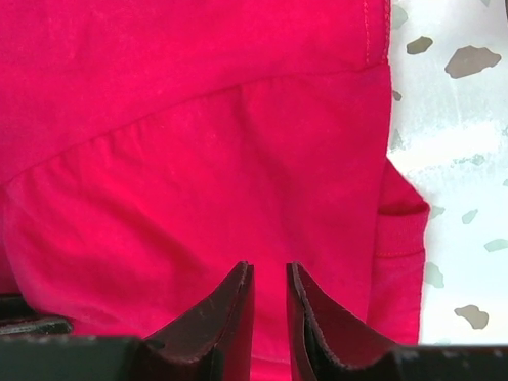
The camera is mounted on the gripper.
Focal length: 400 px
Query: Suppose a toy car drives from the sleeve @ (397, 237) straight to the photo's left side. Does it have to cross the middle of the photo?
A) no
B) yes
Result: B
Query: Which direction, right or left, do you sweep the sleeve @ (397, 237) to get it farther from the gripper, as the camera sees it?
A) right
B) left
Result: A
